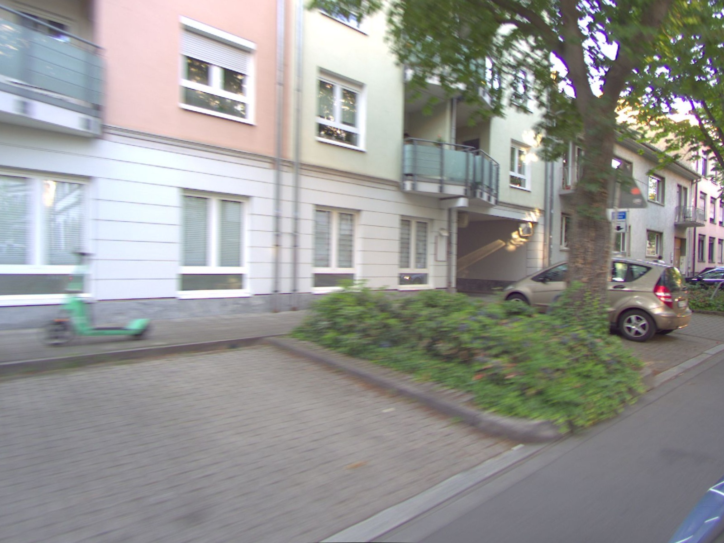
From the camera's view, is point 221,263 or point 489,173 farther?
point 489,173

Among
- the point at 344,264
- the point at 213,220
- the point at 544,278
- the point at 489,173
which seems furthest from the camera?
the point at 489,173

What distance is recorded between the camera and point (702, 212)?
28671 millimetres

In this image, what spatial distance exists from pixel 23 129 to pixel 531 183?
49.4ft

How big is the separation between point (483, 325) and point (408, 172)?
9.29 m

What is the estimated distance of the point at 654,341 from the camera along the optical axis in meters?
8.56

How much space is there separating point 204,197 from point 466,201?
7095mm

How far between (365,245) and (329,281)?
132 centimetres

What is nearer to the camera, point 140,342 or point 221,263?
point 140,342

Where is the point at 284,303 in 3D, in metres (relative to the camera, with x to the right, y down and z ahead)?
(-1.68, 0.68, 9.78)

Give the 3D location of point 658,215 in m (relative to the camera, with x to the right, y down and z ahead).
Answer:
(17.22, -3.13, 26.01)

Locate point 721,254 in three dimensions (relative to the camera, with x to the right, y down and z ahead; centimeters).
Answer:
(2886, -128, 3596)

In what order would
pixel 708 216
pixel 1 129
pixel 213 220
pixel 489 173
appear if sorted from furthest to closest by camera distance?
pixel 708 216 > pixel 489 173 > pixel 213 220 > pixel 1 129

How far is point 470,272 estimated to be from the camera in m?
19.5

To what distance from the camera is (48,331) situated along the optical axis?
5.72 m

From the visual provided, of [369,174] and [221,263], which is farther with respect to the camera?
[369,174]

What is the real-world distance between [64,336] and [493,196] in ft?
39.3

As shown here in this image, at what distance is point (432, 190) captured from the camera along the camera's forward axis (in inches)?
482

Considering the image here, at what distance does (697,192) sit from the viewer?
30788 millimetres

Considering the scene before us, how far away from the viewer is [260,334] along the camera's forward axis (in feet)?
22.5

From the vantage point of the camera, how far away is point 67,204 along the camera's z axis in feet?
24.1

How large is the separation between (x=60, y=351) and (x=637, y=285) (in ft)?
31.8

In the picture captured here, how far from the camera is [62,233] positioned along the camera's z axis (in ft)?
24.0
